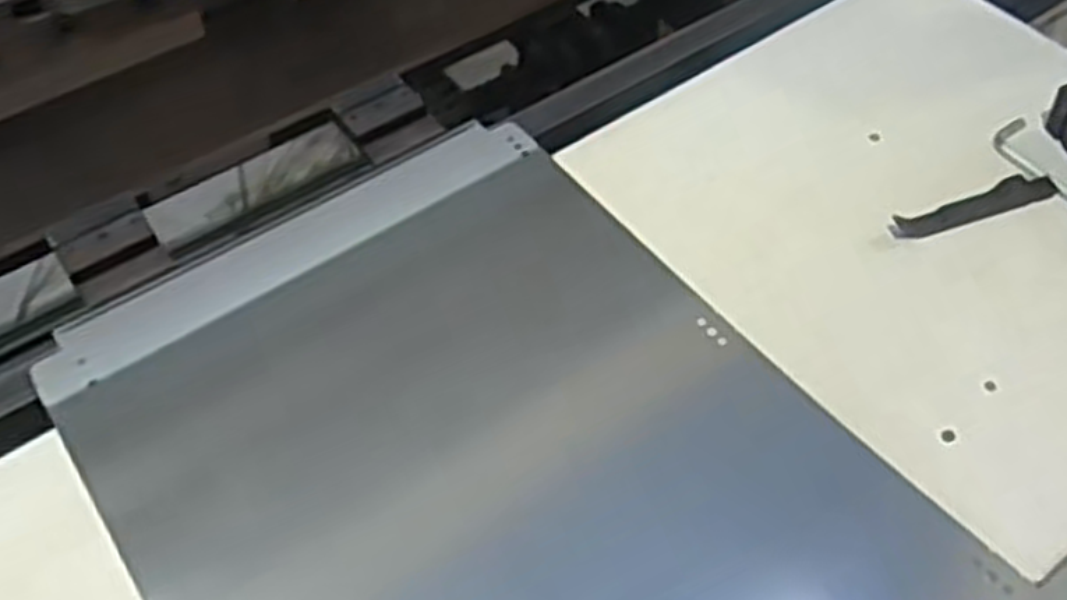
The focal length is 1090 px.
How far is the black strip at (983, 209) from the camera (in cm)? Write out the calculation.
Edges: (891, 232), (1052, 180)
Actual size ≈ 14.0 cm
Size in the image = √((1052 − 891)² + (232 − 180)²) = 169 px
Depth = focal length × actual size / size in the image = 1090 × 14.0 / 169 = 90.3 cm
